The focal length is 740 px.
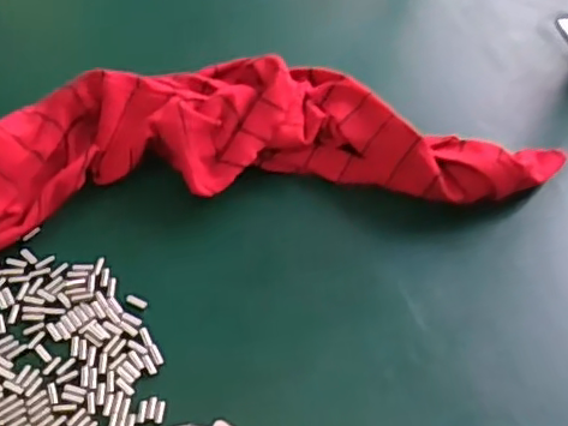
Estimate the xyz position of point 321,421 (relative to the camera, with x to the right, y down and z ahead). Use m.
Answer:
(0.021, 0.121, 0.432)

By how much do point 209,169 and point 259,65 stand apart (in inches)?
3.37

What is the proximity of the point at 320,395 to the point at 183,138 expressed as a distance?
0.187 m

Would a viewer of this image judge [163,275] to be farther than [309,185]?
No

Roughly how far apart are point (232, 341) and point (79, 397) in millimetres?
97

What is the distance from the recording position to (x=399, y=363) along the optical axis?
45.9cm

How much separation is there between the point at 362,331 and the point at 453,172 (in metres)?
0.126

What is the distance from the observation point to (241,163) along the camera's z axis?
0.497 metres

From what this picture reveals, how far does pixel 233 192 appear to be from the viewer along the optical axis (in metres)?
0.516

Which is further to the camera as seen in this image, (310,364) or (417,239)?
(417,239)

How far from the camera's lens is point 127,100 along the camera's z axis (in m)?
0.496

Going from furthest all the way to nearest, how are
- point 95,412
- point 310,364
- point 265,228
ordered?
point 265,228 > point 310,364 > point 95,412

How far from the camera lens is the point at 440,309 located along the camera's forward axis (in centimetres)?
48.0

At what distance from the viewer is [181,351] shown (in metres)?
0.439

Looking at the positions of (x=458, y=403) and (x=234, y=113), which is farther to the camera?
(x=234, y=113)

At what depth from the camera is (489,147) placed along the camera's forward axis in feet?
1.684

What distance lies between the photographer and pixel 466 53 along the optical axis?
0.643 m

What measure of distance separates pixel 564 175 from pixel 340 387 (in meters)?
0.236

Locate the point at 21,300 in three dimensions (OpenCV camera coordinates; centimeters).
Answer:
(-16.4, 5.5, 44.3)

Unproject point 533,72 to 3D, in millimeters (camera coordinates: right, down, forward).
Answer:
(192, -109, 613)

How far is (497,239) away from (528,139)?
133 millimetres

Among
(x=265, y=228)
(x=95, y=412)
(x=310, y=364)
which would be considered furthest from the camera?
(x=265, y=228)

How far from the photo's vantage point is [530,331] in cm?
47.3
